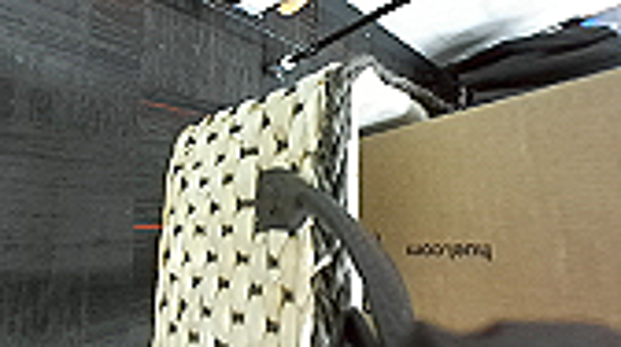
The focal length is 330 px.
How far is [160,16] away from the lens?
2.518 feet

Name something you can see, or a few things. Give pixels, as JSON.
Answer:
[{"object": "cream woven basket", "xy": [231, 278]}, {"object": "brown cardboard box", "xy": [489, 204]}]
